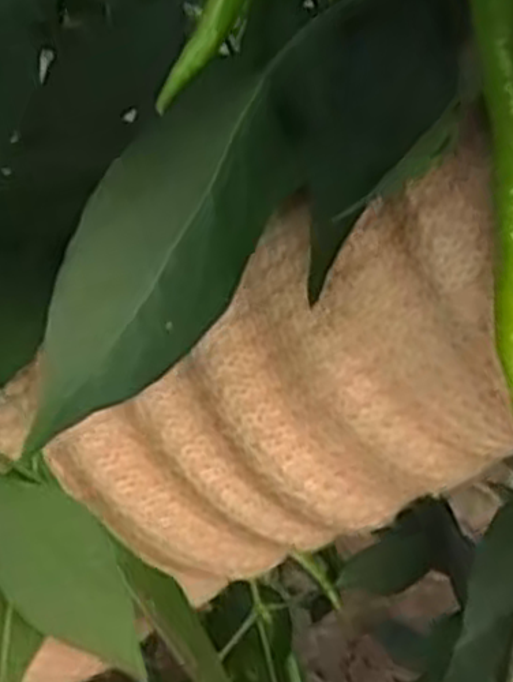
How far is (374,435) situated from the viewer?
0.235m

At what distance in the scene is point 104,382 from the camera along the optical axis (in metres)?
0.177

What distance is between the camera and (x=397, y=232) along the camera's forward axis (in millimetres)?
216

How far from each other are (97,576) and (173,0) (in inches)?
5.36

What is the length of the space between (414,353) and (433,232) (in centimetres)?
3.0

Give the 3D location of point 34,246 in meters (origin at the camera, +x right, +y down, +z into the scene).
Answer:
(-0.061, -0.026, 0.271)

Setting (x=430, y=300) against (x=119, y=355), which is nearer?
(x=119, y=355)

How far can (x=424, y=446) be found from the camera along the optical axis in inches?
9.40

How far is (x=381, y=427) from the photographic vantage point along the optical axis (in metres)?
0.234

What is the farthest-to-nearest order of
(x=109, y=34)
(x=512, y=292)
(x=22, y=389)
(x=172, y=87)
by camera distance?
(x=22, y=389)
(x=109, y=34)
(x=512, y=292)
(x=172, y=87)

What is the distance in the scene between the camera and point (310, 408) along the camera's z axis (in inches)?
9.34

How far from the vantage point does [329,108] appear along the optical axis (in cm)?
20.1

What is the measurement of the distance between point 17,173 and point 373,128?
93mm

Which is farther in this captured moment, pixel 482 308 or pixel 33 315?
pixel 33 315

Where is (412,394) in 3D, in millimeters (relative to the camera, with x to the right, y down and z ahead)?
(36, 12, 229)

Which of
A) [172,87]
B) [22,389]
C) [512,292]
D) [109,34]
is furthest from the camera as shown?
[22,389]

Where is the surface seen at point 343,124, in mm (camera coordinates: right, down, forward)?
(18, -45, 206)

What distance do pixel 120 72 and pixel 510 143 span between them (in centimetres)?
9.7

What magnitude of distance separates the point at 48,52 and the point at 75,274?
0.066 meters

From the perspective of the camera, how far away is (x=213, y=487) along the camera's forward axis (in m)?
0.254

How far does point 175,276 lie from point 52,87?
0.076m

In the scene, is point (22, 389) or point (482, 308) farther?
point (22, 389)

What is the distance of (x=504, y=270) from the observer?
20.0 cm
